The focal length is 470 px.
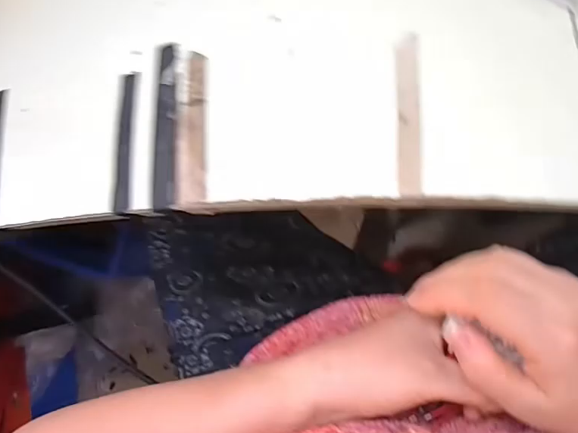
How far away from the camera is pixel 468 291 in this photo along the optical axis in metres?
0.21

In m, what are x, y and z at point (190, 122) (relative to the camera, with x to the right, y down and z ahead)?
(-0.062, -0.061, 0.289)

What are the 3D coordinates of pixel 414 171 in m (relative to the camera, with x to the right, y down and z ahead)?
(0.070, -0.027, 0.257)

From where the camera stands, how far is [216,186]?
281 mm

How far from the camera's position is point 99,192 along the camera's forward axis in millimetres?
297

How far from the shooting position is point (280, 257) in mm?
447

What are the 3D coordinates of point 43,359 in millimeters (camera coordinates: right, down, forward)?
(-559, 298, 907)

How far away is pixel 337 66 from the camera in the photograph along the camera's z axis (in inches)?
10.84

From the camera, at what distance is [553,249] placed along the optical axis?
41.6 cm

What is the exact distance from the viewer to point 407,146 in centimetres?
26.0

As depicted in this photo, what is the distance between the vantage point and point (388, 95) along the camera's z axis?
267 millimetres

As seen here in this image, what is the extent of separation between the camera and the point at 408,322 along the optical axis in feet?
0.81
